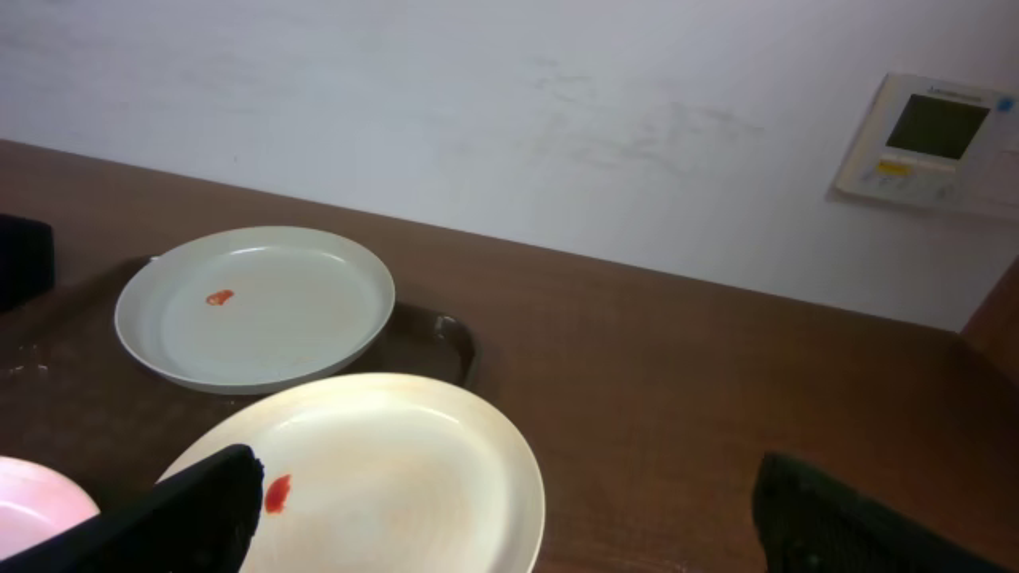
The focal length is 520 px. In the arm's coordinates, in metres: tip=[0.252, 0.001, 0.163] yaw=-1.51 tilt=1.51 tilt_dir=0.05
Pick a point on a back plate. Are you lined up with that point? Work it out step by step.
Back plate: at (253, 306)
Where the gripper would land if lowered straight down: below the image
Offset right in the image ~ -0.172 m
Offset up in the image ~ 0.277 m
Image right, in the arm's axes = (cos(yaw), sin(yaw)) = (cos(-1.51), sin(-1.51)) = (0.061, -0.998)
Image up, in the arm's axes = (-sin(yaw), cos(yaw)) = (0.998, 0.061)
Move = offset right * image right + offset up * image up = -0.172 * (0.061, -0.998) + 0.277 * (0.998, 0.061) = (0.266, 0.189) m
Goal = tip + move = (0.252, 0.001) + (0.266, 0.189) = (0.518, 0.190) m
Length of the move = sqrt(0.266**2 + 0.189**2) = 0.326 m
Lined up (within 0.02 m)? 0.326 >= 0.02, so no
